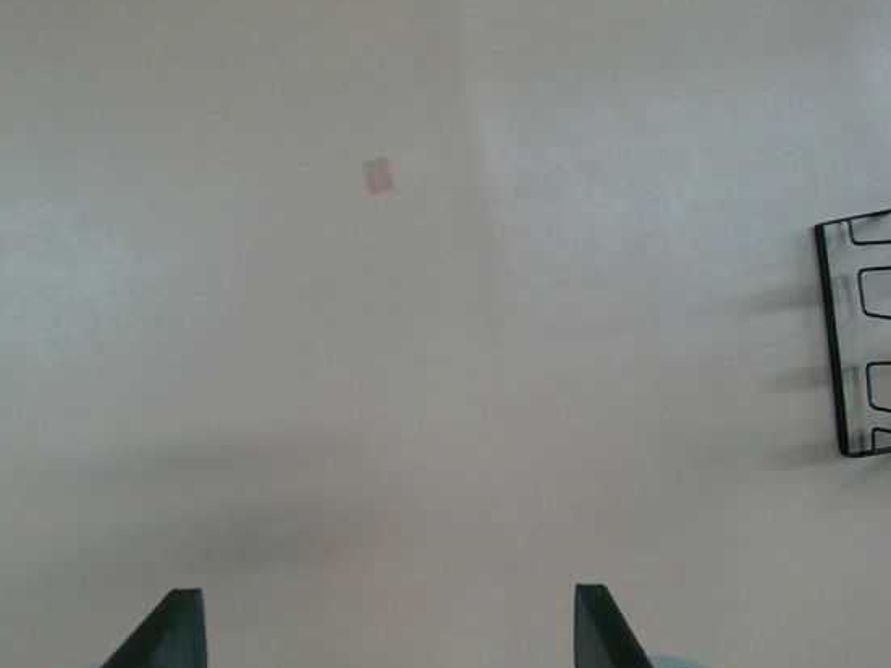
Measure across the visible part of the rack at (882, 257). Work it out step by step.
Physical size ≈ 23.0 cm
Edges: (878, 212), (878, 453)
Size in the image = 453 - 212 = 241 px
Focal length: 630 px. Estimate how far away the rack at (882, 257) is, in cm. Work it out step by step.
Distance = focal length * physical size / size in the image = 630 * 23.0 / 241 = 60.1 cm
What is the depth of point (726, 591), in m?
0.617
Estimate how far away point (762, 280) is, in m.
0.589
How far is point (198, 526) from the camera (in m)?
0.613
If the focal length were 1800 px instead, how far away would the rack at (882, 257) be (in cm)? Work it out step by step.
Distance = focal length * physical size / size in the image = 1800 * 23.0 / 241 = 171.8 cm
